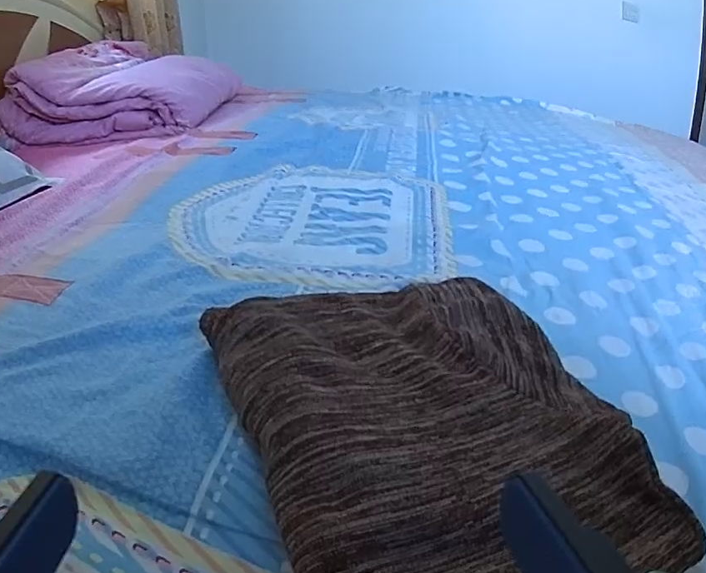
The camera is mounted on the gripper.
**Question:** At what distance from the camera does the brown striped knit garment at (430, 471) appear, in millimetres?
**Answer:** 219 mm

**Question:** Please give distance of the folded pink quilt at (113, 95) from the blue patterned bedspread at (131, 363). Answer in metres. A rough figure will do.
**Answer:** 0.74 m

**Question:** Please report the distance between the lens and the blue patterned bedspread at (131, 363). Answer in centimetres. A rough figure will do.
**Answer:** 30 cm

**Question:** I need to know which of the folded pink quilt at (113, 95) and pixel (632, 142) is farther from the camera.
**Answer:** Pixel (632, 142)

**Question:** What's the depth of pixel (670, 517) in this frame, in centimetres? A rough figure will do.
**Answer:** 19 cm

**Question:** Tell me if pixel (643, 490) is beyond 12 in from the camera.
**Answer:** No

